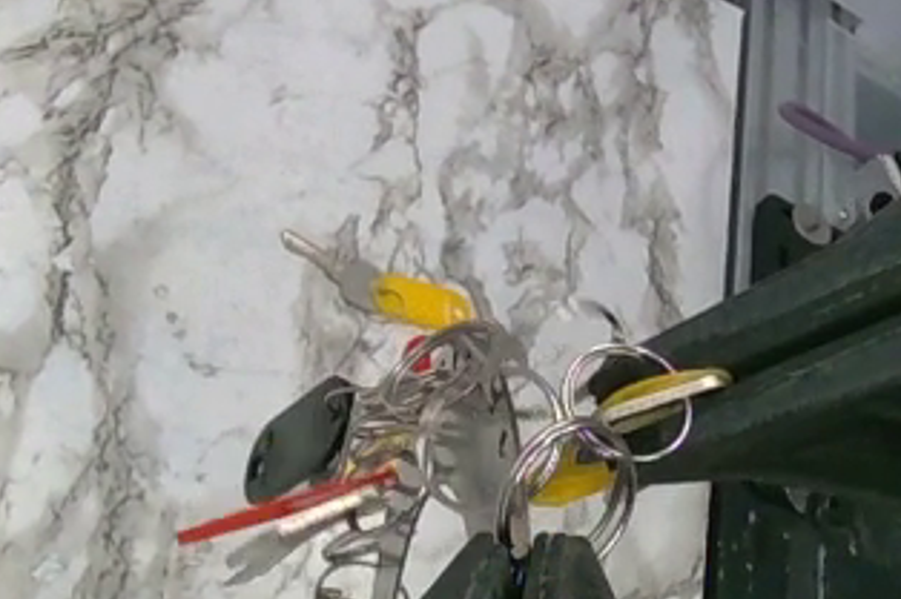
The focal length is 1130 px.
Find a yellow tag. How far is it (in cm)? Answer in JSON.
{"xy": [411, 302], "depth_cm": 50.9}
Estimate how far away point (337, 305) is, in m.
0.49
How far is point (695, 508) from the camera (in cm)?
55.2
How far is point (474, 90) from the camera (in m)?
0.58
